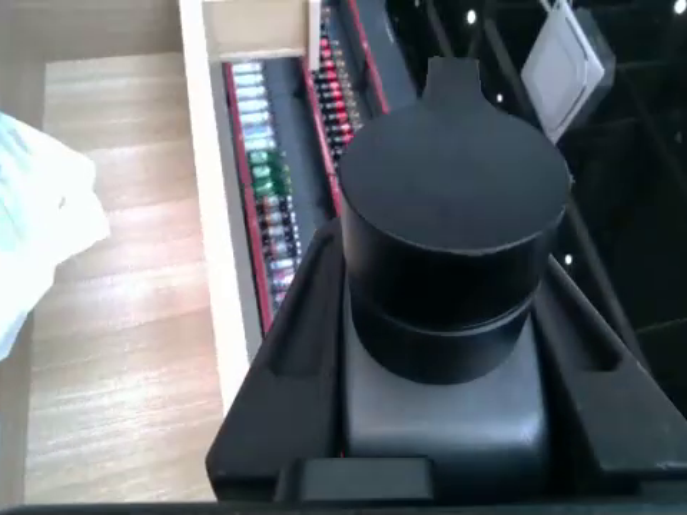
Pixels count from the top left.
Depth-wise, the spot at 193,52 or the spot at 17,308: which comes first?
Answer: Pretty sure it's the spot at 17,308.
